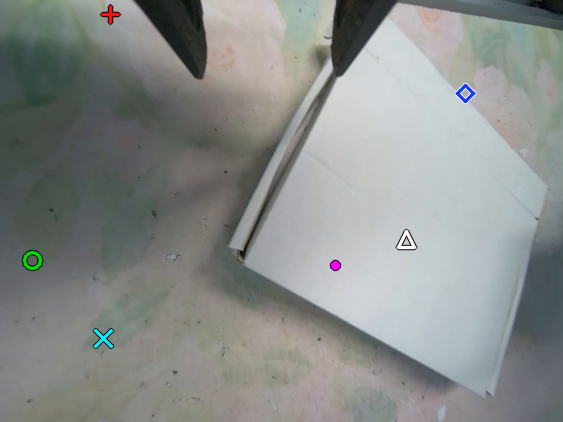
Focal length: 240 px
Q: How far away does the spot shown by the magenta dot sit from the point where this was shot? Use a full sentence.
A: Along the camera's viewing axis, the spot shown by the magenta dot is 13.0 centimeters out.
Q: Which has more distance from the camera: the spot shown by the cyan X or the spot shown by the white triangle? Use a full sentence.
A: Between the spot shown by the white triangle and the spot shown by the cyan X, the more distant from the lens is the spot shown by the white triangle.
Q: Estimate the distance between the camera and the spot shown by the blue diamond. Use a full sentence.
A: The spot shown by the blue diamond is at a depth of 21.3 centimeters.
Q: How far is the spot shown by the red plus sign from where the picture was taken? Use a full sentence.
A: From where the picture was taken, the spot shown by the red plus sign is about 11.4 centimeters away.
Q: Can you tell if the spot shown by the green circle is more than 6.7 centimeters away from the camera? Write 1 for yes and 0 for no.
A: 1
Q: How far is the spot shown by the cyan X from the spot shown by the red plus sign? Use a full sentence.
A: The vector from the spot shown by the cyan X to the spot shown by the red plus sign has a length of 15.2 centimeters.
